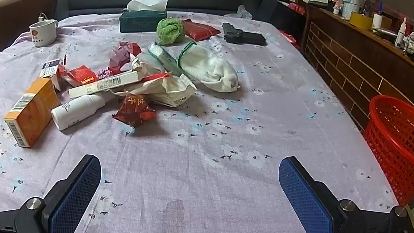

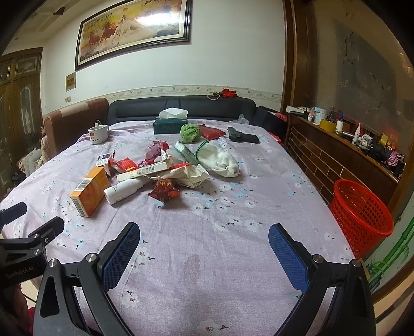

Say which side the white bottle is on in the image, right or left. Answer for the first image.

Left.

